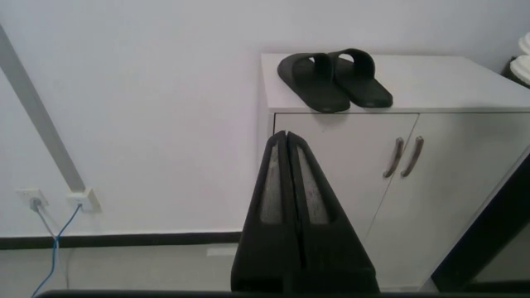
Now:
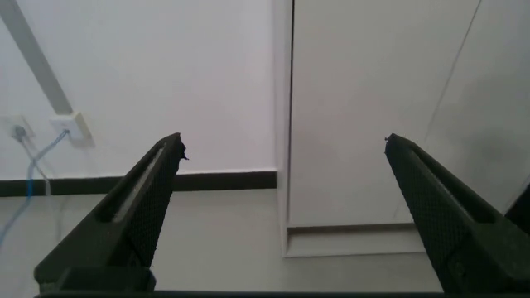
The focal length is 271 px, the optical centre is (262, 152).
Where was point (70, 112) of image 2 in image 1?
[84, 189]
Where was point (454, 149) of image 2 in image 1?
[380, 253]
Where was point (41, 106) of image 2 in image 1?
[57, 185]
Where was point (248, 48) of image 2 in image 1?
[236, 153]
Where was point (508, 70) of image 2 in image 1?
[413, 217]
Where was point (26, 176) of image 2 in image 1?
[36, 235]
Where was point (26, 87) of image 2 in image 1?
[46, 172]
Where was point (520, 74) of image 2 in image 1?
[420, 219]
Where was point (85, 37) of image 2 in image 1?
[102, 141]
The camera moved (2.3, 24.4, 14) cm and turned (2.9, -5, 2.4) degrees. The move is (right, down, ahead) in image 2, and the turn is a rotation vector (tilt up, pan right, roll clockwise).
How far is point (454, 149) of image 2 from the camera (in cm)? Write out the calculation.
Match in image 1: (380, 253)
Lens distortion: small
With the camera's turn undone = (380, 253) rotated by (-2.9, 5, -2.4) degrees = (417, 268)
Disparity in y = 268 - 149 = 119 px
Pixels from centre = 268 - 152 = 116 px
Depth = (focal length * move down - pixels from centre * move ahead) / disparity = (271 * 24.4 - 116 * 14) / 119 = (6612.4 - 1624) / 119 = 4988.4 / 119 = 41.9 cm
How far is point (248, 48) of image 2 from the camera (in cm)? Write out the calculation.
Match in image 1: (236, 153)
Lens distortion: small
With the camera's turn undone = (236, 153) rotated by (-2.9, 5, -2.4) degrees = (260, 167)
Disparity in y = 167 - 48 = 119 px
Pixels from centre = 167 - 152 = 15 px
Depth = (focal length * move down - pixels from centre * move ahead) / disparity = (271 * 24.4 - 15 * 14) / 119 = (6612.4 - 210) / 119 = 6402.4 / 119 = 53.8 cm
